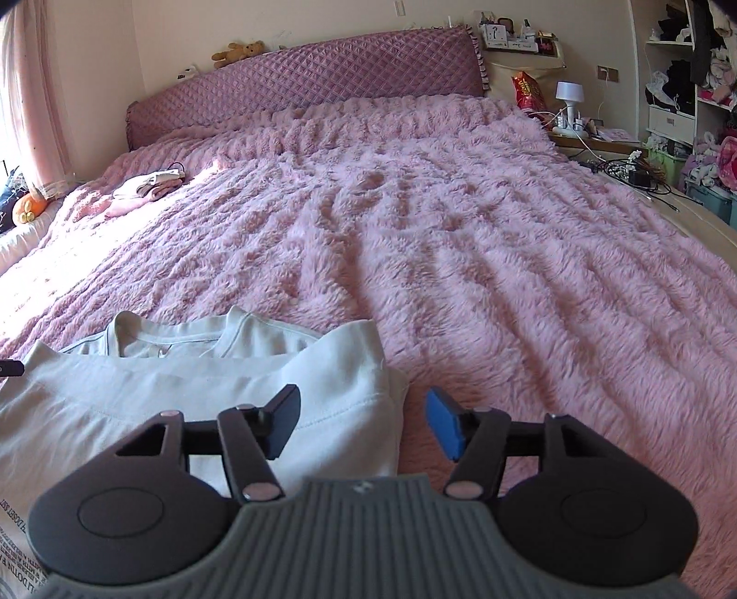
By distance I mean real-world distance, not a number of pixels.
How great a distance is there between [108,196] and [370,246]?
1.355 meters

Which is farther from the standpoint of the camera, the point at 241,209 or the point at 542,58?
the point at 542,58

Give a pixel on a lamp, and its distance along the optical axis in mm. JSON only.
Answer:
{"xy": [569, 99], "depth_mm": 847}

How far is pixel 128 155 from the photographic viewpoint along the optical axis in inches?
51.61

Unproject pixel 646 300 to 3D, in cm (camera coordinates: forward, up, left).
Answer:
(24.2, 0.9, -26.3)

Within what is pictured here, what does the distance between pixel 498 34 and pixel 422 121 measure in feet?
2.725

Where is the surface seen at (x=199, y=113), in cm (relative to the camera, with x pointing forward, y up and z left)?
(151.5, 107.5, 90.3)

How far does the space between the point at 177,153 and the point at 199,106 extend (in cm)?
42.6

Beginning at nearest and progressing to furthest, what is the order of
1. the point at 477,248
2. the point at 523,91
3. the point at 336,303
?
the point at 336,303, the point at 477,248, the point at 523,91

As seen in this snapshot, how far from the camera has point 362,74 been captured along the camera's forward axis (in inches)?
54.00

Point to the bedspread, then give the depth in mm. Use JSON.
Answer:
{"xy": [461, 231], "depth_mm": 420}

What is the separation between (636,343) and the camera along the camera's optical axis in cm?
20.2

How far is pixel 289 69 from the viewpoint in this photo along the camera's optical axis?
55.10 inches

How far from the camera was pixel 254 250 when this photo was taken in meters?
0.463

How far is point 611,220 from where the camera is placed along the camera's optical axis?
413 mm

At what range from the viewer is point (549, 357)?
0.706 feet

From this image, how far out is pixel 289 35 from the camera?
1473 millimetres

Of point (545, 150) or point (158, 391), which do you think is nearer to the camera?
point (158, 391)

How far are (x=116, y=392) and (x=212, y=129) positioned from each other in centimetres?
170.3
